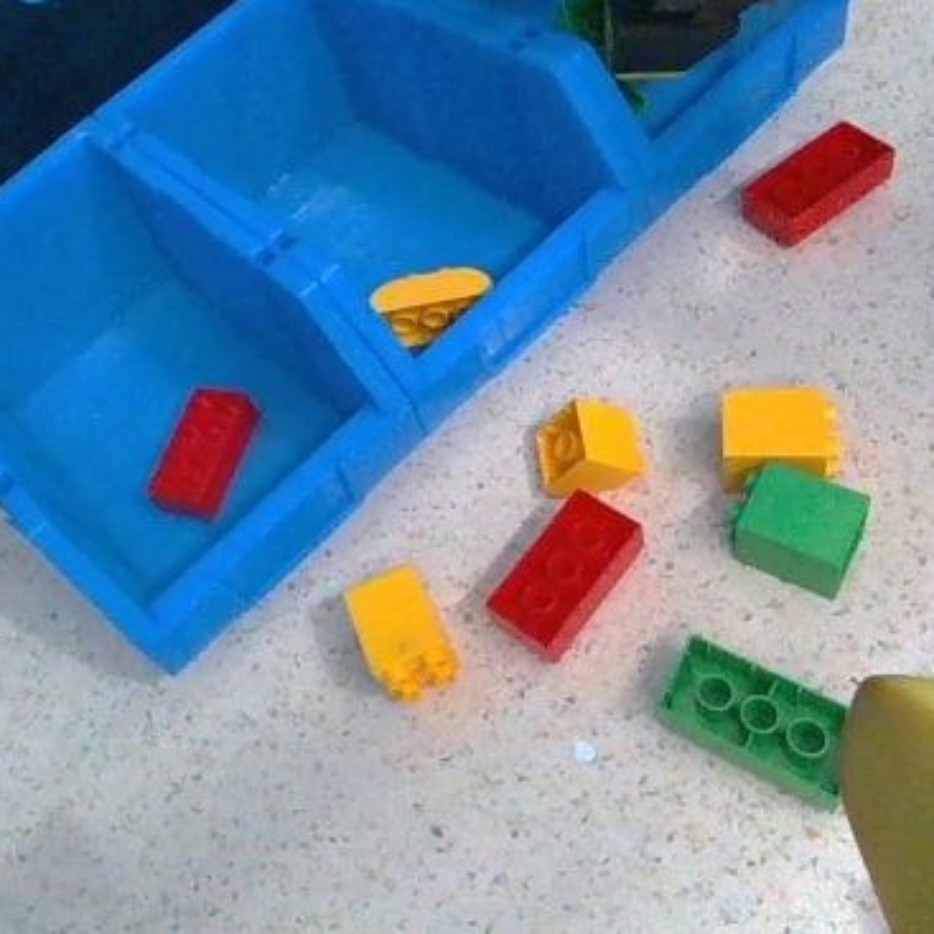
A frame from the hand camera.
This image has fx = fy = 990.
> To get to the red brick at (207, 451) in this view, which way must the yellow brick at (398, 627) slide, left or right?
Left
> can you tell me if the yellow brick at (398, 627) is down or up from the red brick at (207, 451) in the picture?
Down
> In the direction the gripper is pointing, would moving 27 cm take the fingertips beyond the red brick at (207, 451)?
No
